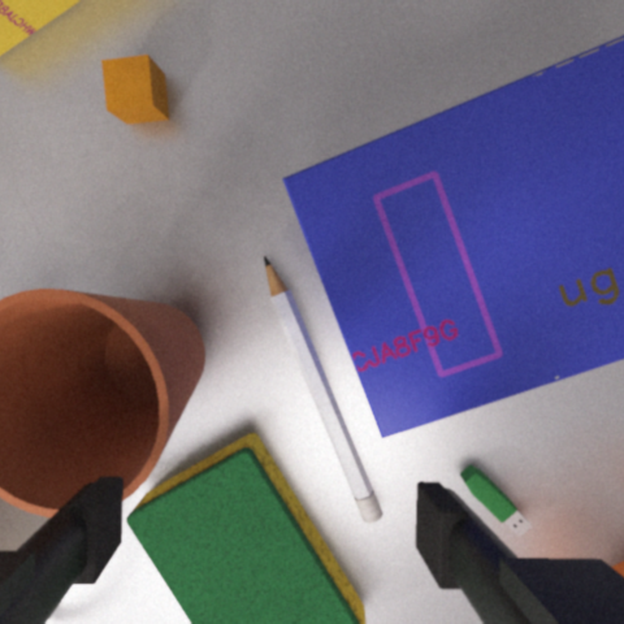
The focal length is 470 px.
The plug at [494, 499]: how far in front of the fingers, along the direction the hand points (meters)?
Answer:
0.072
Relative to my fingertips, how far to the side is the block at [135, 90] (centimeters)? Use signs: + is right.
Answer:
-6.0
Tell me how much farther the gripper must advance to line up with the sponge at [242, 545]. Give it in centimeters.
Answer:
7.5
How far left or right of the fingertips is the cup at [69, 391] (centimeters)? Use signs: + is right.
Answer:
-9.1
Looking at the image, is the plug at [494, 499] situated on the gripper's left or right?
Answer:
right
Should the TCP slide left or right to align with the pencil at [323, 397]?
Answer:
right
